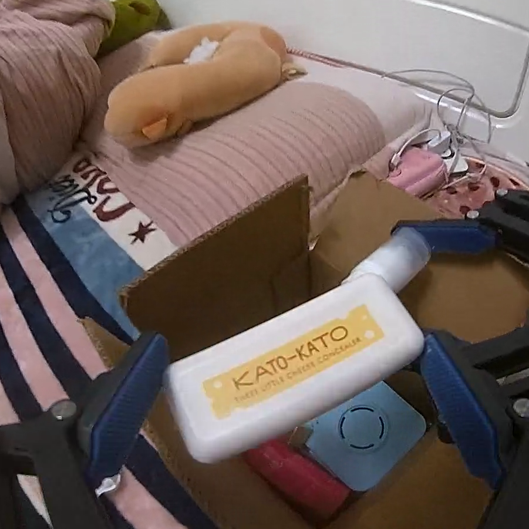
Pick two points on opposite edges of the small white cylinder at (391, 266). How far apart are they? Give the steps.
Real size: about 2.4 cm
Opposite edges: (375, 249), (407, 283)
Size in the image = sqrt((407 - 375)^2 + (283 - 249)^2) = 47 px
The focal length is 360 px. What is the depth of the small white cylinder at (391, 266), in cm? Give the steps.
Distance from the camera = focal length * real size / size in the image = 360 * 2.4 / 47 = 18.4 cm
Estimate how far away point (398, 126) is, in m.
0.477
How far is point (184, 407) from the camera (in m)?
0.097
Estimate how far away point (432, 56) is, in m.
0.518
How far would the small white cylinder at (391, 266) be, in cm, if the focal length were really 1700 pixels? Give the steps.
Distance from the camera = focal length * real size / size in the image = 1700 * 2.4 / 47 = 86.8 cm
